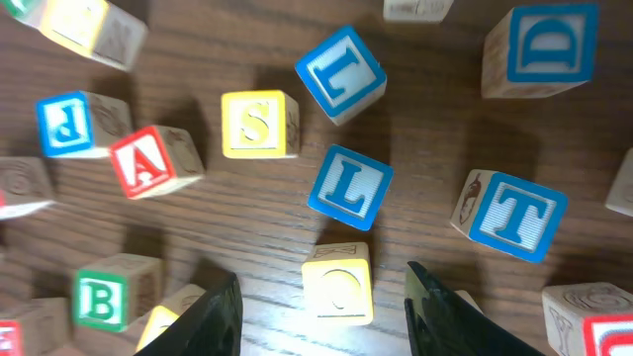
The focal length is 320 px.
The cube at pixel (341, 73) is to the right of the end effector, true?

Yes.

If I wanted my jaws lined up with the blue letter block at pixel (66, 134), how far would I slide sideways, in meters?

0.128 meters left.

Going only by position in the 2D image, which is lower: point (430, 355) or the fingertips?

Point (430, 355).

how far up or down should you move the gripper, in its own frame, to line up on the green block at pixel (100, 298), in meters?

0.054 meters down.

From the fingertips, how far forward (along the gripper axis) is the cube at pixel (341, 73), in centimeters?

Roughly 7.2 centimeters.

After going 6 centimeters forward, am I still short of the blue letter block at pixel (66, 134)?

Yes.

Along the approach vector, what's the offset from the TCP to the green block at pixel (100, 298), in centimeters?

Roughly 5.1 centimeters.

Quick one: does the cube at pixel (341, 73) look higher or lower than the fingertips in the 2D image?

Higher.

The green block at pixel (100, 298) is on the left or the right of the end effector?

Left.

